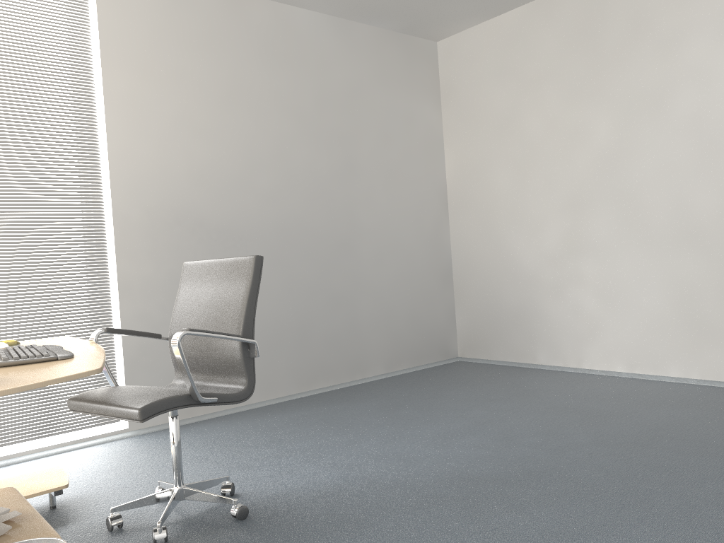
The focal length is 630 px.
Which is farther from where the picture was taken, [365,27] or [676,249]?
[365,27]

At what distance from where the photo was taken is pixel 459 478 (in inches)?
109

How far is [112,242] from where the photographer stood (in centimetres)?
393

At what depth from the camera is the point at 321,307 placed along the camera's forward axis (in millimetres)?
4908

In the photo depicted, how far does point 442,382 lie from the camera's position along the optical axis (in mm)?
4927

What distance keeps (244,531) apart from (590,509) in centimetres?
130

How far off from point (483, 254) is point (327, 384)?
1.84m

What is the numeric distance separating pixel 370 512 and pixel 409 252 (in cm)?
330

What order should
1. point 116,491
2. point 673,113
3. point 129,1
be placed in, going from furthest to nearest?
1. point 673,113
2. point 129,1
3. point 116,491

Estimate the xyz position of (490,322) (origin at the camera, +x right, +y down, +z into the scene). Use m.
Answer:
(1.15, 0.45, 5.60)

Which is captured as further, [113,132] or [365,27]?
[365,27]

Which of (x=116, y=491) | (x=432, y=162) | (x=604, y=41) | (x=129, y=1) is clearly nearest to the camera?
(x=116, y=491)

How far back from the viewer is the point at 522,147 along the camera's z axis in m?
5.23

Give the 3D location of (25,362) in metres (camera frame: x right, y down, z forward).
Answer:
(-1.08, 0.29, 2.00)

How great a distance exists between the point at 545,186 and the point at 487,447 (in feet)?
8.54

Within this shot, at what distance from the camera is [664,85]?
14.2 ft

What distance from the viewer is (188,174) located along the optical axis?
13.9 feet

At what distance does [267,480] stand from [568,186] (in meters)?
3.31

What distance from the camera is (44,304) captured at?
3699 mm

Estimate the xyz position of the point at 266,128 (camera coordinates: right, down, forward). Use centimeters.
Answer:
(-70, -106, 464)

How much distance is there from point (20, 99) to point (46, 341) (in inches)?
65.8

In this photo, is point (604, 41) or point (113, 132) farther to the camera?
point (604, 41)

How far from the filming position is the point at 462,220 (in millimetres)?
5771
